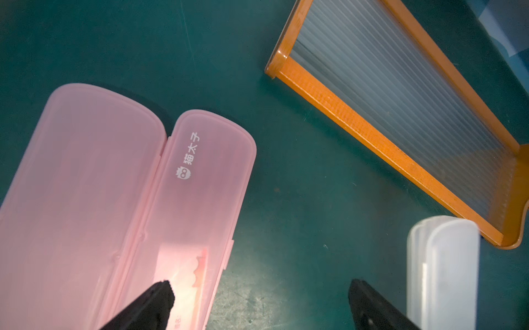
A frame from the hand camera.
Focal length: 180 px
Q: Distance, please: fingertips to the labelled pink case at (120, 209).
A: ~12.4 cm
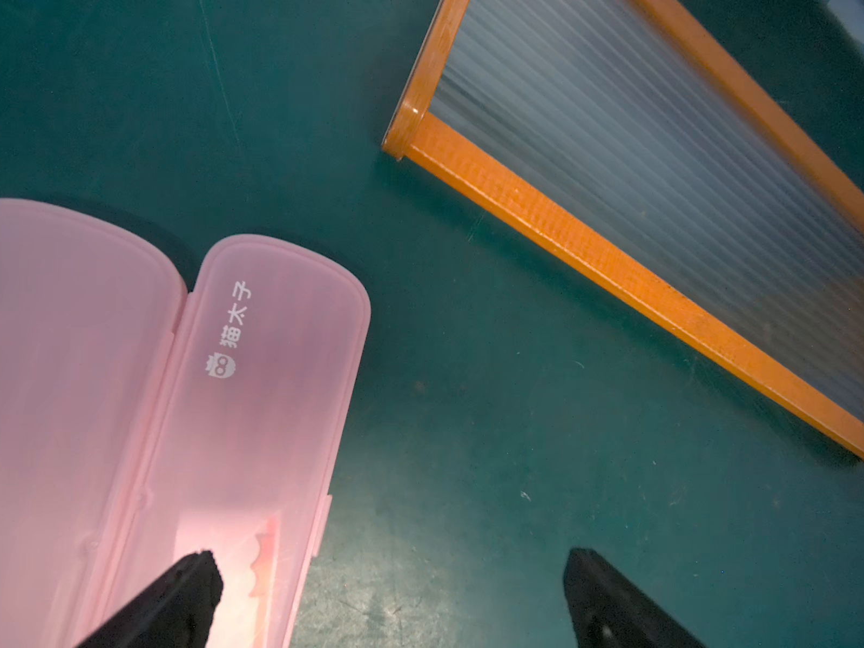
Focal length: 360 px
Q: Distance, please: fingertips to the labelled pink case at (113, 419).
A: ~12.2 cm
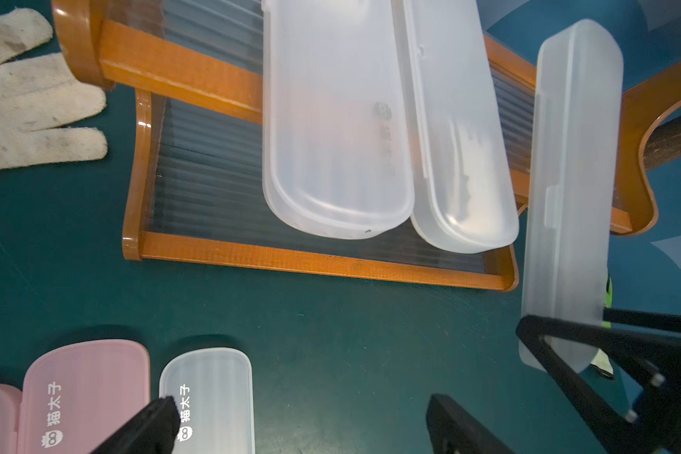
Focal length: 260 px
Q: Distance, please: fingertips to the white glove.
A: ~30.5 cm
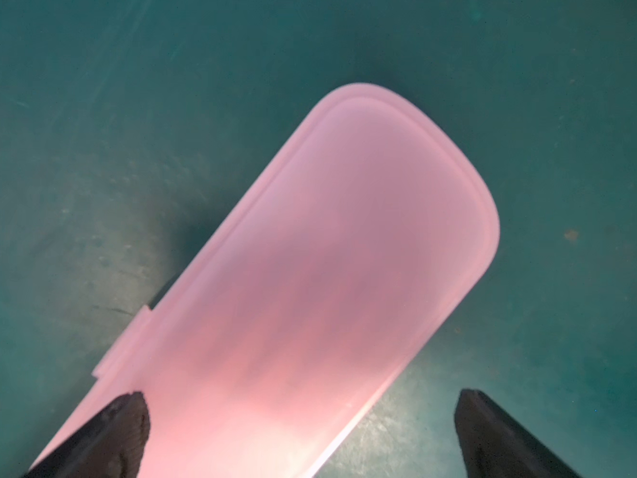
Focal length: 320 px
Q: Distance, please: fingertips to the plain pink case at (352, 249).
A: ~4.5 cm
